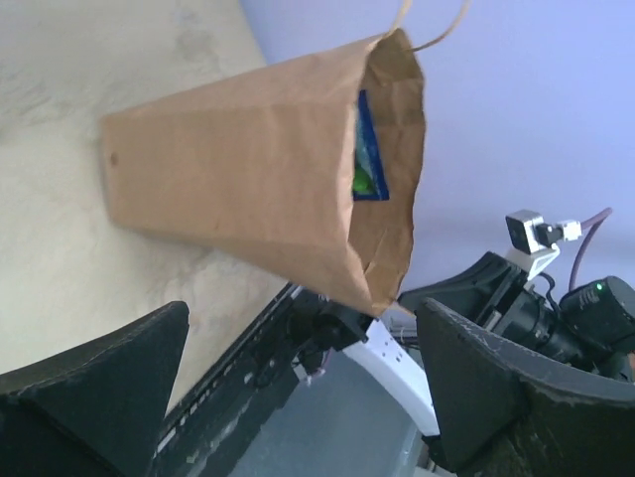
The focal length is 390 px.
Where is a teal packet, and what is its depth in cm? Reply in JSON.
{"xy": [369, 183], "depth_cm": 50.4}
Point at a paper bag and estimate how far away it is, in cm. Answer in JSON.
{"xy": [234, 164], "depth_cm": 32.2}
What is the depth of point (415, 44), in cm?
63.2
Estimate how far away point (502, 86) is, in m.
0.604
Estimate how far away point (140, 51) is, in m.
0.509
